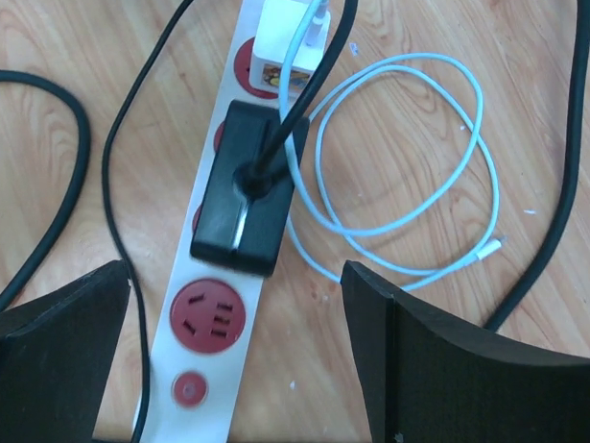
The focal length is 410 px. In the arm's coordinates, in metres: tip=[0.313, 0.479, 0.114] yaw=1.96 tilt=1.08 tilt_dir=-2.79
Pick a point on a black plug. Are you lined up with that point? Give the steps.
Black plug: at (248, 186)
Going straight down, the gripper lands at: (234, 271)
Gap right in the picture ≈ 0.005 m
Gap up in the picture ≈ 0.028 m
Picture right, in the arm's axes = (cos(yaw), sin(yaw)) = (cos(1.96), sin(1.96)) = (-0.379, 0.925)
Picture up, in the arm's axes = (-sin(yaw), cos(yaw)) = (-0.925, -0.379)
Move = gap right · picture right + gap up · picture up = 0.005 · (-0.379, 0.925) + 0.028 · (-0.925, -0.379) = (-0.028, -0.006) m
Target = tip + move = (0.313, 0.479) + (-0.028, -0.006) = (0.285, 0.473) m
Distance to move = √((-0.028)² + (-0.006)²) = 0.029 m
Lined up (within 0.02 m)? 0.029 ≥ 0.02, so no
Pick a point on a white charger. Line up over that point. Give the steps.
White charger: at (283, 38)
Going straight down, the gripper lands at: (234, 271)
Gap right in the picture ≈ 0.022 m
Gap up in the picture ≈ 0.107 m
Picture right, in the arm's axes = (cos(yaw), sin(yaw)) = (cos(1.96), sin(1.96)) = (-0.379, 0.925)
Picture up, in the arm's axes = (-sin(yaw), cos(yaw)) = (-0.925, -0.379)
Move = gap right · picture right + gap up · picture up = 0.022 · (-0.379, 0.925) + 0.107 · (-0.925, -0.379) = (-0.107, -0.020) m
Target = tip + move = (0.313, 0.479) + (-0.107, -0.020) = (0.206, 0.459) m
Distance to move = √((-0.107)² + (-0.020)²) = 0.109 m
Lined up already (within 0.02 m)? 0.109 ≥ 0.02, so no
